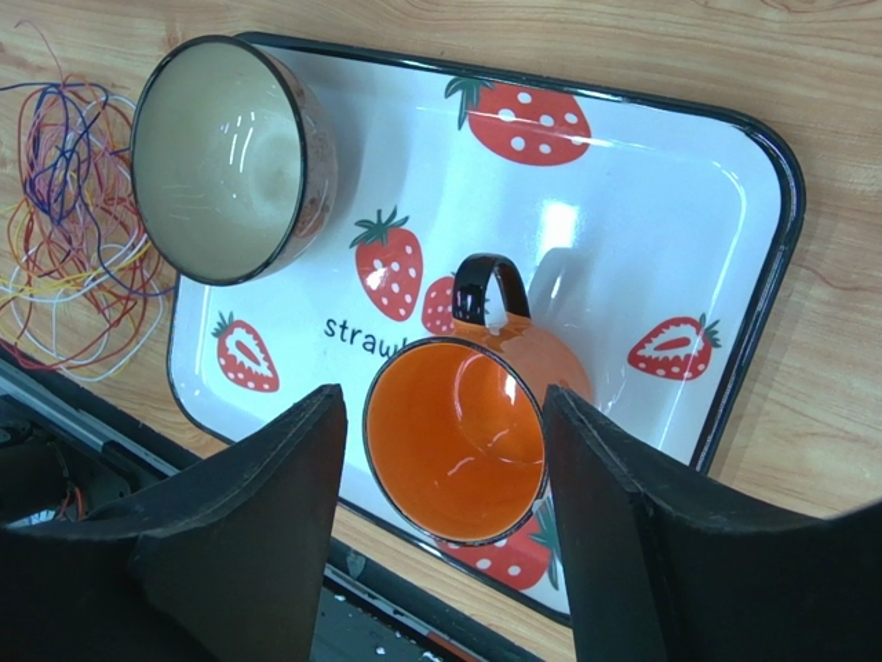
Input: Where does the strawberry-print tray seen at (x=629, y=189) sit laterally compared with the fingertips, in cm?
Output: Close to 9 cm right.
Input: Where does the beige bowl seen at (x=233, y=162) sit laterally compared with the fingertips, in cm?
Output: Close to 13 cm left.
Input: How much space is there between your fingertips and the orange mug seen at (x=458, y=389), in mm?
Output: Close to 179 mm.
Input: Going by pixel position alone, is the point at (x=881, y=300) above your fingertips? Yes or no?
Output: Yes.
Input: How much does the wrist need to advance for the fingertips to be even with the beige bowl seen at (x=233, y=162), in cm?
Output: 23 cm or so.
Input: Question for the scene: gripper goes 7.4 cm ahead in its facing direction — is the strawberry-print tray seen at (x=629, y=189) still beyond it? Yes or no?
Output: yes
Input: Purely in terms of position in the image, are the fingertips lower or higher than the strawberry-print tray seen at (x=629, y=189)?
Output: In the image, the fingertips appear lower than the strawberry-print tray seen at (x=629, y=189).
